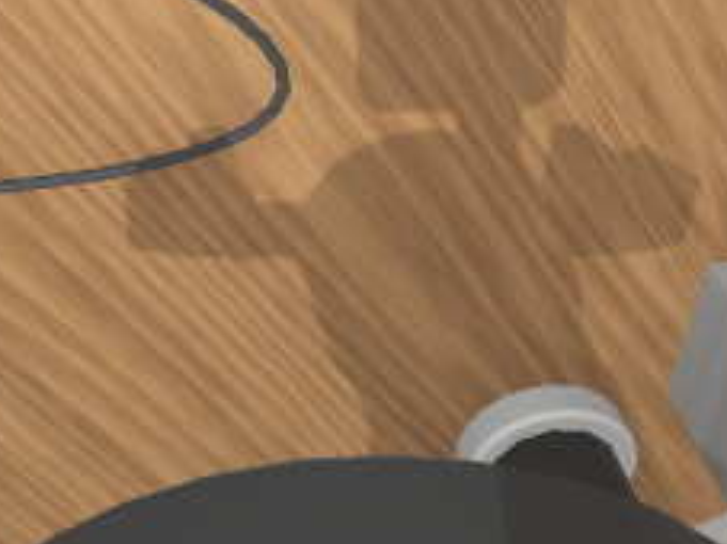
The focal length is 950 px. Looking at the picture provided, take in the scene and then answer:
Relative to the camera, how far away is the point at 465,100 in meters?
0.41

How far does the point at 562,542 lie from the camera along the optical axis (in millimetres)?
61

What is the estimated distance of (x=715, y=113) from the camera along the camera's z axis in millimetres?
434

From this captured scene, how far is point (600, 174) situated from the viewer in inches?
17.49

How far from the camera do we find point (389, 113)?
1.335 ft

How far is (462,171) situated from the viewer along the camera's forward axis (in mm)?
431

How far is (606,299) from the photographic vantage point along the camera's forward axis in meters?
0.49
